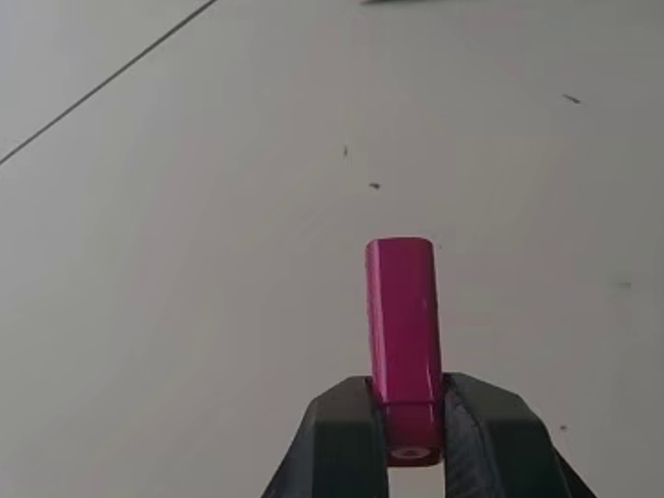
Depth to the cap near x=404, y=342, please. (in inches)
Roughly 4 in
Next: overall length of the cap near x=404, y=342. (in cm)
Roughly 3 cm
